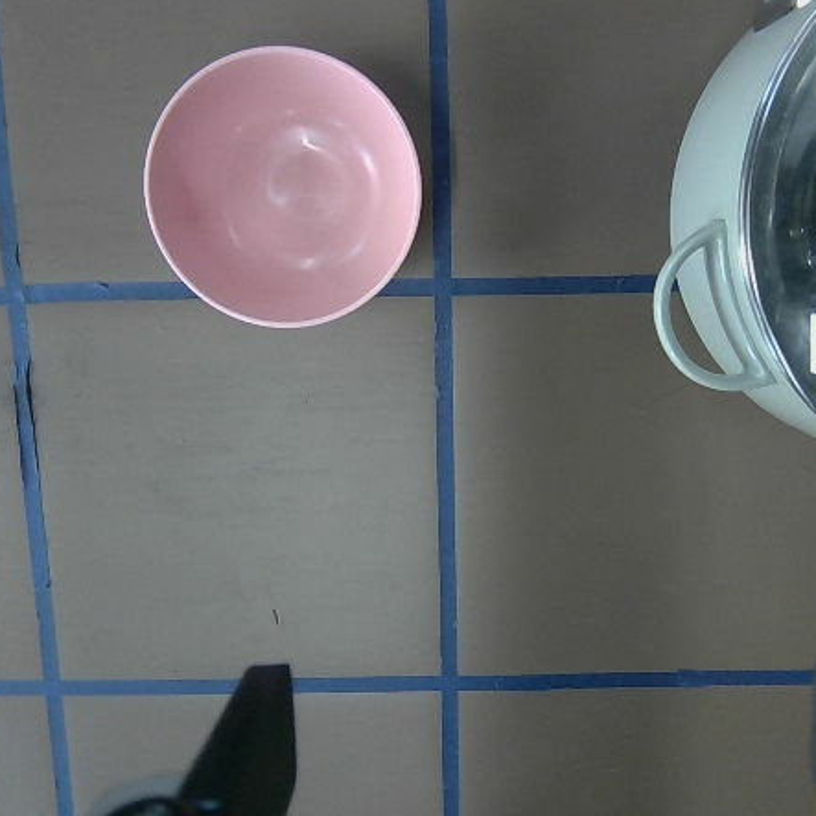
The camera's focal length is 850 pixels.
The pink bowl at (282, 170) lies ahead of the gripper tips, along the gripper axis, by 313 millimeters.
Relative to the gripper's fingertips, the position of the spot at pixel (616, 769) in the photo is lower.
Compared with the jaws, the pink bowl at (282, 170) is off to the left.
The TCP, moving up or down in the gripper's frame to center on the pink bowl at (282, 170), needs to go 136 millimeters up.
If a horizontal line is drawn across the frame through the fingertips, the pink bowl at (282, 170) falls above it.
